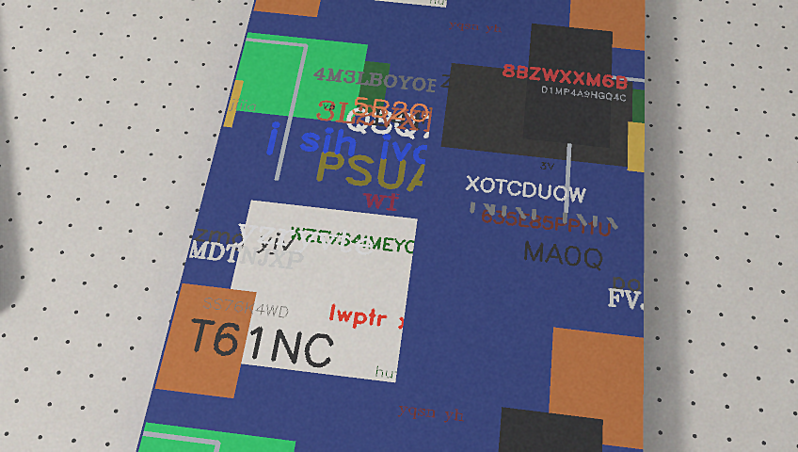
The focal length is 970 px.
[request] Distance of the point at (702, 259) relative to the point at (614, 140)? [metres]
[reply] 0.046 metres
[request] Distance of the point at (661, 148) relative to the point at (423, 232)? [metres]
[reply] 0.088 metres
[request] Distance of the point at (773, 247) relative to the point at (653, 93)? [metres]
[reply] 0.066 metres
[request] What depth does the camera see the point at (702, 259) at? [metres]
[reply] 0.302 metres
[request] Does the point at (423, 232) lie beyond 0.5 metres of the camera?
[reply] Nope
[request] Estimate the camera's range to the point at (773, 247). [metres]
[reply] 0.305 metres
[request] Checking: how far is the point at (174, 308) from my camera right now? [metres]
[reply] 0.284 metres
